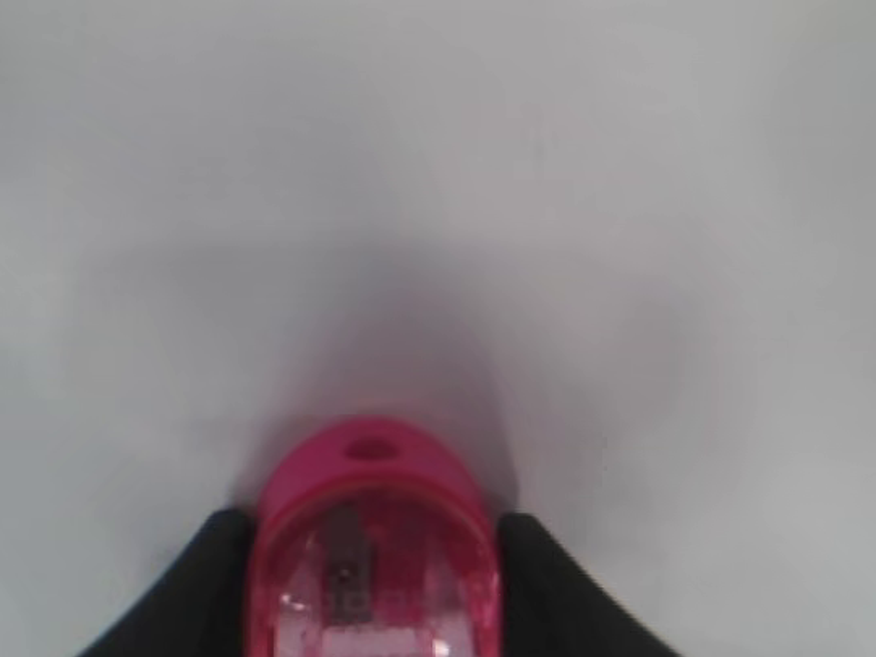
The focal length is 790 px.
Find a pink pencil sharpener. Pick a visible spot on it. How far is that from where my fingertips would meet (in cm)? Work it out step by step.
Where the fingertips would meet: at (374, 571), depth ≈ 12.0 cm
Pink pencil sharpener: at (374, 597), depth ≈ 10.7 cm
Ahead = object depth - fingertip depth = 10.7 - 12.0 = -1.3 cm
Right of the fingertips ≈ 0.0 cm
Down from the fingertips ≈ 0.0 cm
Distance = √(ahead² + right² + down²) = √((-1.3)² + 0.0² + 0.0²) = 1.3 cm
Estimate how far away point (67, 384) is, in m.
0.110
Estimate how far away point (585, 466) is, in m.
0.118
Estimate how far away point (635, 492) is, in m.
0.120
